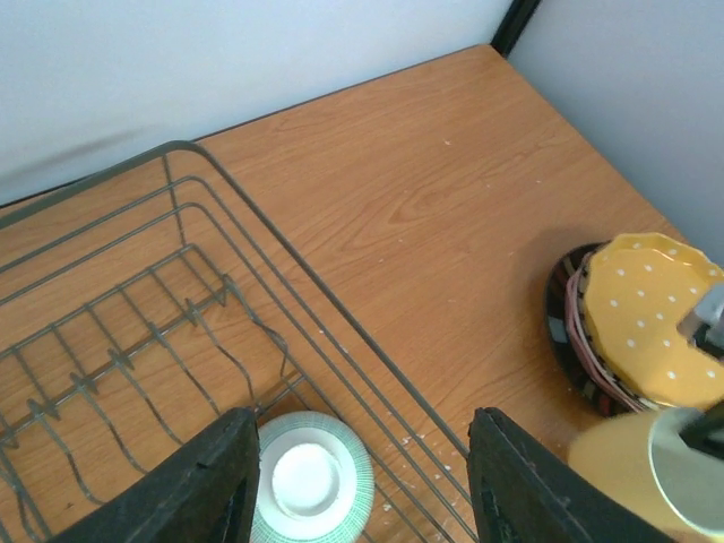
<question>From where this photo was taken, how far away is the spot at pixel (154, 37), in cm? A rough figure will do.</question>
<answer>It's roughly 38 cm from the lens.</answer>
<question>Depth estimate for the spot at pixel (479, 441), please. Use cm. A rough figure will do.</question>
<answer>It's about 9 cm away.</answer>
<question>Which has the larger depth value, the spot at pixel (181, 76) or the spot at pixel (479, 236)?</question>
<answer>the spot at pixel (479, 236)</answer>
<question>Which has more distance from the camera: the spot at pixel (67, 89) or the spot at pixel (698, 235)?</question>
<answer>The spot at pixel (698, 235).</answer>
